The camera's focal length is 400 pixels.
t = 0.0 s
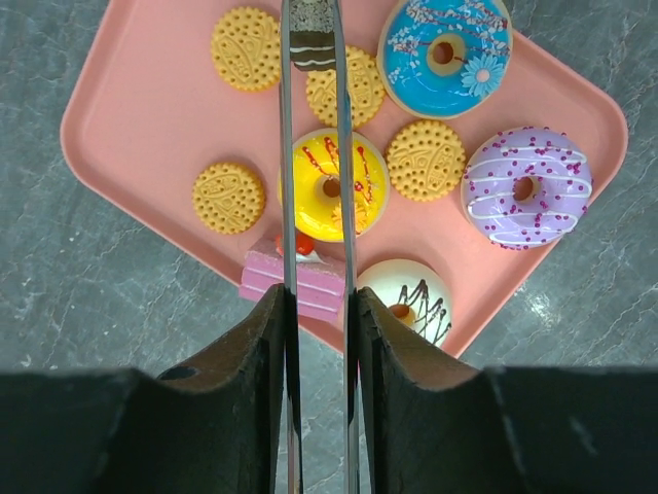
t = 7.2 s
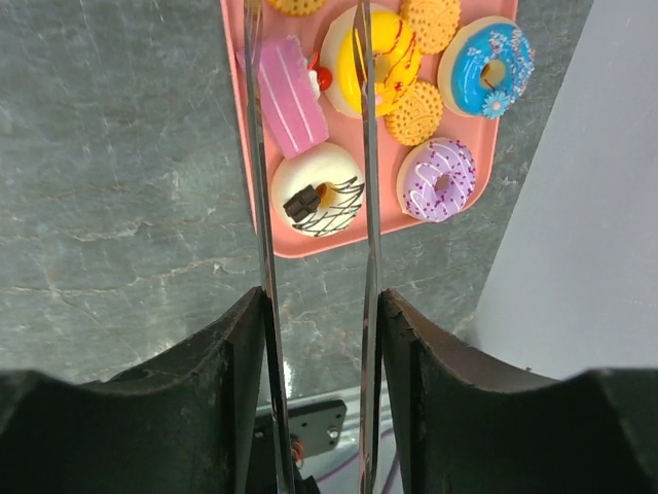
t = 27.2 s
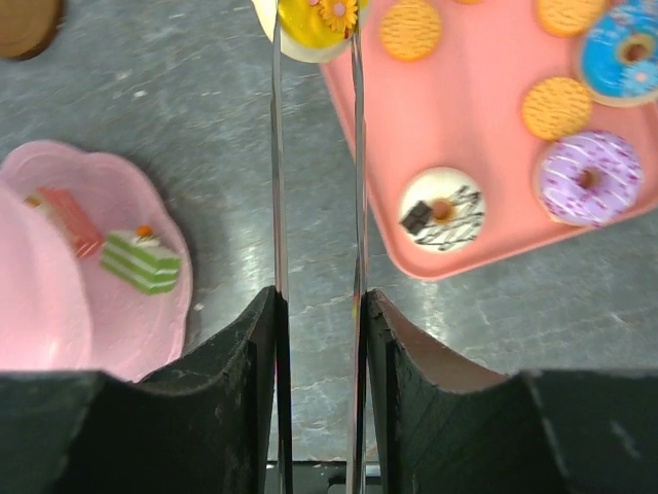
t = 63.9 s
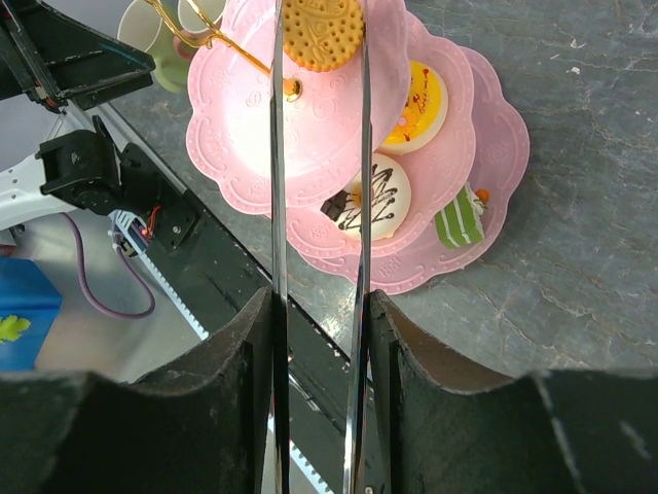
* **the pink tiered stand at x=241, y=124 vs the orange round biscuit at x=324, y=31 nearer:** the orange round biscuit
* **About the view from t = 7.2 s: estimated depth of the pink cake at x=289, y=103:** 24.1 cm
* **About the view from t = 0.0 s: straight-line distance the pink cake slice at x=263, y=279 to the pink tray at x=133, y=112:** 14.1 cm
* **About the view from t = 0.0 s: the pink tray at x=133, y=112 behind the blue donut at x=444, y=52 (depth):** 6.2 cm
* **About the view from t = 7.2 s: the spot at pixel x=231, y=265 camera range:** 30.6 cm
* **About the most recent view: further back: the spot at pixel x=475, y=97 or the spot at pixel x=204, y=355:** the spot at pixel x=475, y=97
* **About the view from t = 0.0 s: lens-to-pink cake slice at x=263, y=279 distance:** 25.4 cm
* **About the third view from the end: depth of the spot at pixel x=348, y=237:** 33.1 cm
